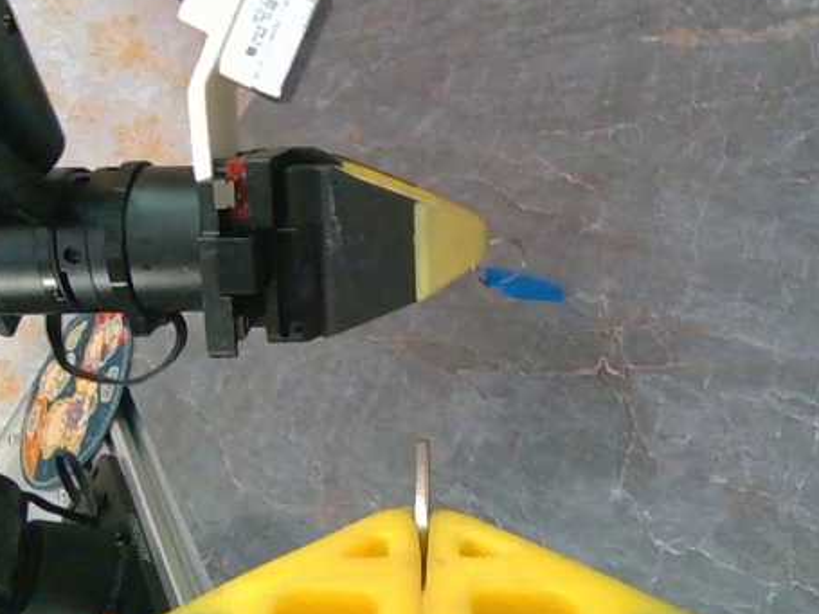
the blue tag near (519, 287) forward separation from the gripper tips along the gripper's pointing direction:
0.233 m
sideways move to the blue tag near (519, 287):
0.043 m right
